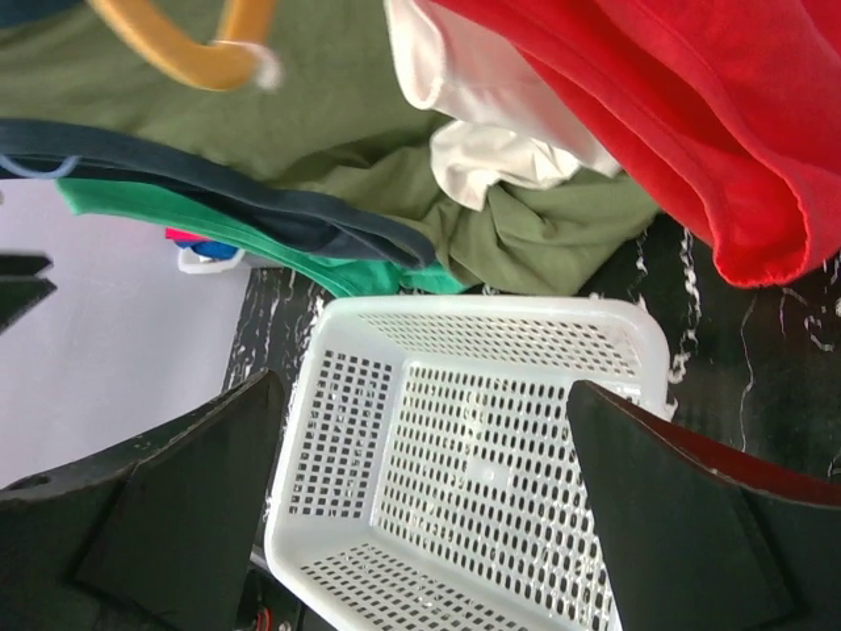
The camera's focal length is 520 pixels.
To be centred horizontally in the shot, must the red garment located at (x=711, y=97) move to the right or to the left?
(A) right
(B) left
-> B
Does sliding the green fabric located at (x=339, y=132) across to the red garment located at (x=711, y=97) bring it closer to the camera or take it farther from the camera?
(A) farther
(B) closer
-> B
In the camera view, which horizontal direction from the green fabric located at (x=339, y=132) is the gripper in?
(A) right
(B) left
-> A
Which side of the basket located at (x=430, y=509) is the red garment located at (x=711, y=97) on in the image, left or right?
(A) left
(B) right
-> B
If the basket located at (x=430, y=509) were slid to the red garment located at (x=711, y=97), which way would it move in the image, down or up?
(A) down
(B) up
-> B
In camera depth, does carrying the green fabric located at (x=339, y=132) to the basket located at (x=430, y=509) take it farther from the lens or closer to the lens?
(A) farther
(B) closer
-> A
